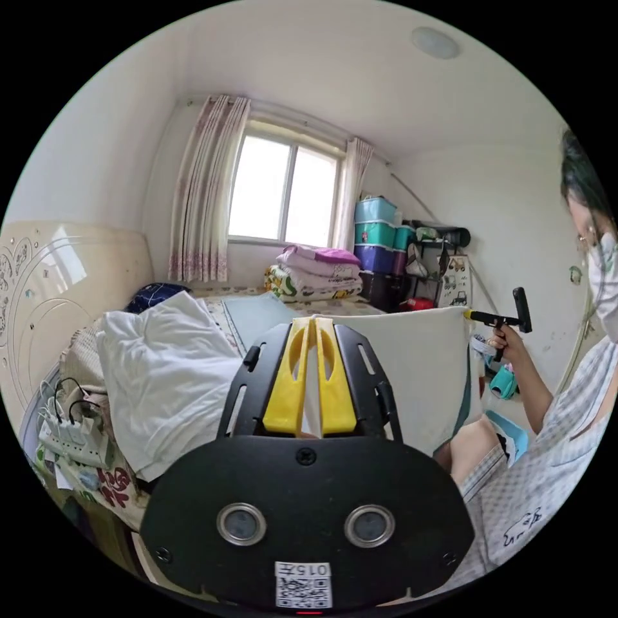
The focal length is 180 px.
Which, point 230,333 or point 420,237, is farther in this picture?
point 420,237

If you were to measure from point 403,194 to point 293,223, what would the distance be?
7.854 ft

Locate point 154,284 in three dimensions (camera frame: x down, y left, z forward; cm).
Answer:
(-36.8, 189.1, 168.2)

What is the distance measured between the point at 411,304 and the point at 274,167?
304.1 centimetres

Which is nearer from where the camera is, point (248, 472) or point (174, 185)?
point (248, 472)

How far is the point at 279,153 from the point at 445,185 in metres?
2.891

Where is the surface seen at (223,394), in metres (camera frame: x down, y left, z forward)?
(0.144, 0.159, 0.290)

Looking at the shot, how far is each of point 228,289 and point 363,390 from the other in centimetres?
253.4

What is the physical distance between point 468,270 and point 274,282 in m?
2.862

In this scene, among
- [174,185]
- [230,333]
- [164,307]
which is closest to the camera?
[164,307]

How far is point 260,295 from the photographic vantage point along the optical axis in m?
2.159

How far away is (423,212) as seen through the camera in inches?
103.38

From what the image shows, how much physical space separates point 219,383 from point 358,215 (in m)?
3.197

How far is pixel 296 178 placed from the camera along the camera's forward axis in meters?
2.511

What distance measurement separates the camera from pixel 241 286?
96.42 inches

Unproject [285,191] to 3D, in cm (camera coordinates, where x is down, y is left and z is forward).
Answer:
(-196.9, 39.7, 247.3)

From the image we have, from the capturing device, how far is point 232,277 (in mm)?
2351

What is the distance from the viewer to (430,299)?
2.627 m

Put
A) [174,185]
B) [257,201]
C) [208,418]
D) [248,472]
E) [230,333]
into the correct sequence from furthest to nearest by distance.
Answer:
[257,201] > [174,185] > [230,333] > [208,418] > [248,472]

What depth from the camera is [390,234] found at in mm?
2500

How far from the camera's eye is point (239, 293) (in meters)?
2.149

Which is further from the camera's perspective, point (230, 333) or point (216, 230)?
point (216, 230)

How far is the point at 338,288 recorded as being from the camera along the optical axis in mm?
2123
